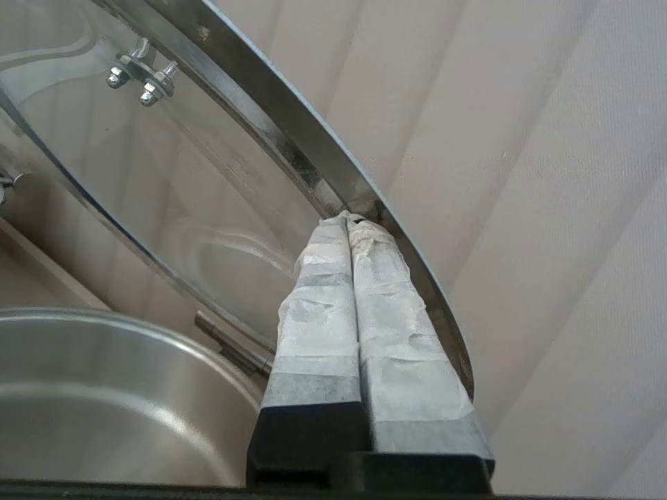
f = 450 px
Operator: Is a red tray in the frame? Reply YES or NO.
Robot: NO
